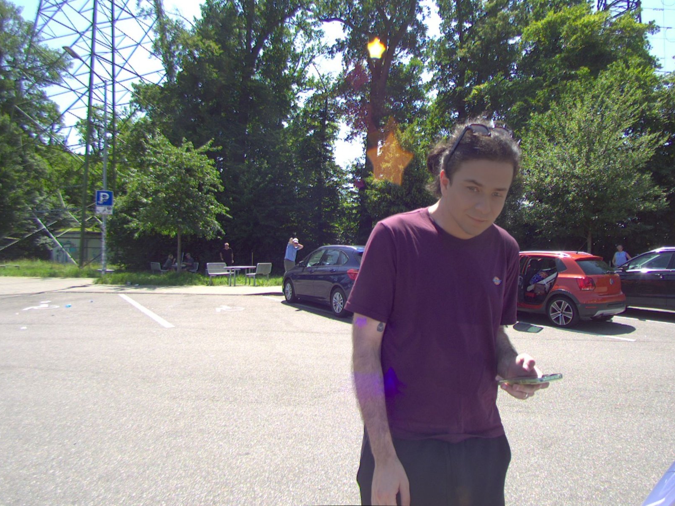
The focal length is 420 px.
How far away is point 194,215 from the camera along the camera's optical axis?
60.0ft

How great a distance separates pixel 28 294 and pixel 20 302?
7.48 feet

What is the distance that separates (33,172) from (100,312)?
47.2m

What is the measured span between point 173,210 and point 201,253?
12.4 metres

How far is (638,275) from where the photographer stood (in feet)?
31.0

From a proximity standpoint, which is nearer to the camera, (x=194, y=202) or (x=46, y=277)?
(x=194, y=202)

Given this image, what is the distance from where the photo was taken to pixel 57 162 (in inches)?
2150

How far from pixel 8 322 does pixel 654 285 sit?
13648 millimetres

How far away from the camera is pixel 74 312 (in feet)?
32.1

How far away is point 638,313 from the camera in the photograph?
953 cm

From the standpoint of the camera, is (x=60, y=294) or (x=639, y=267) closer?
(x=639, y=267)

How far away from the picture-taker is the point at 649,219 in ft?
63.3

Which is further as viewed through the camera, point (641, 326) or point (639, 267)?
point (639, 267)

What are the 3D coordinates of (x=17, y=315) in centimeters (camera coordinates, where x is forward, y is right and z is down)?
(946, -694, 130)

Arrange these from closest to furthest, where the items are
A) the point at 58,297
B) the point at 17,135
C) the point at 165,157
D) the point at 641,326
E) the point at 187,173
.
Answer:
the point at 641,326 → the point at 58,297 → the point at 165,157 → the point at 187,173 → the point at 17,135

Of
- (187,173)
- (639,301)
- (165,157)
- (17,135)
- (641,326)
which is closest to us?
(641,326)

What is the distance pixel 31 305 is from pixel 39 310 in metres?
1.22

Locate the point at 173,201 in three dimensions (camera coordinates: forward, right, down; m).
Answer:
(18.53, -7.10, -2.17)

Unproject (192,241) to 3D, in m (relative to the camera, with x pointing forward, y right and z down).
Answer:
(29.37, -9.94, -0.77)

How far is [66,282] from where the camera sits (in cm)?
1739

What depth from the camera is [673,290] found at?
28.9 feet

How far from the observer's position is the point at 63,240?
39.2 meters

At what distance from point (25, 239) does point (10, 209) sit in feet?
68.9
